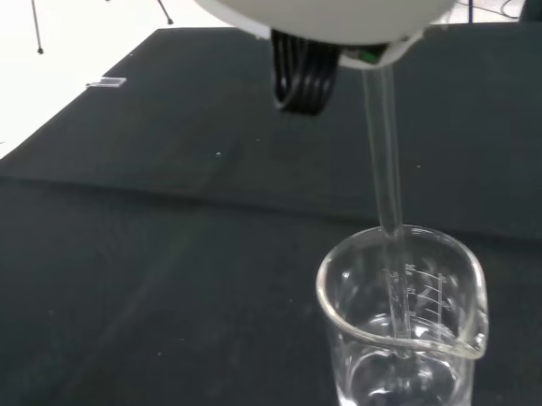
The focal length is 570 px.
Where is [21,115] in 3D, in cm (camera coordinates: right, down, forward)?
(-99.1, -34.8, 229.6)

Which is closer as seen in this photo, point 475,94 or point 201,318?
point 201,318

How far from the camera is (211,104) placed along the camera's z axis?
59.1cm

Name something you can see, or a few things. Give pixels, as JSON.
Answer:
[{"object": "near-upright glass rod", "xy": [385, 168]}, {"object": "beaker", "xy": [402, 332]}]

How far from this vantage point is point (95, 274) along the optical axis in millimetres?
416

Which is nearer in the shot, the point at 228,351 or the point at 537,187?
the point at 228,351

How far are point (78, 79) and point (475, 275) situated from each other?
2.477 m

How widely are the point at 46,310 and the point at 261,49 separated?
40.4cm

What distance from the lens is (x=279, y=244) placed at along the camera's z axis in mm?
409

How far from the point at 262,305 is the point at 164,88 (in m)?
0.350

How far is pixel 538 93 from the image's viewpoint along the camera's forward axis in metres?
0.504

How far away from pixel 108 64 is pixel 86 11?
76.4 centimetres

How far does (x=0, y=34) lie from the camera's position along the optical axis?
3074 millimetres

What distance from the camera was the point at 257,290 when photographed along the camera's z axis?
37.8 cm

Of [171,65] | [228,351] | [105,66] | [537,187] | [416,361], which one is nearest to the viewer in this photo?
[416,361]

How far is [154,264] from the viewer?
414 mm

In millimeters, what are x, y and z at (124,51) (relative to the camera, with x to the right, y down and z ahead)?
(-662, -687, 2619)

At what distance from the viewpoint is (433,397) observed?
0.841 ft
